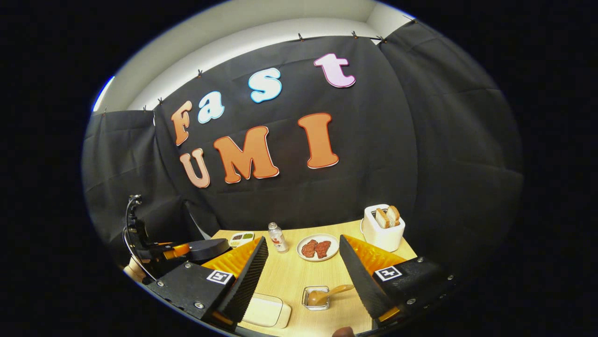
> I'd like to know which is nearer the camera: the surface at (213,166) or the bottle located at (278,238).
The bottle located at (278,238).
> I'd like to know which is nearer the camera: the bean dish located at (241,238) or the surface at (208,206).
The bean dish located at (241,238).
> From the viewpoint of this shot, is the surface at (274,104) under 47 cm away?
No.
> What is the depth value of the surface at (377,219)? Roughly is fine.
47 cm.
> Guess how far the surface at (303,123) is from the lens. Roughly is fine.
69 cm.
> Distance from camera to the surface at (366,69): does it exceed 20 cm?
Yes.
